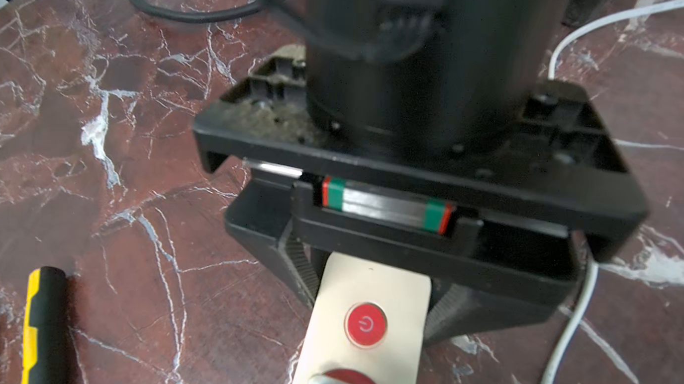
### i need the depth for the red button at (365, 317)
135 millimetres

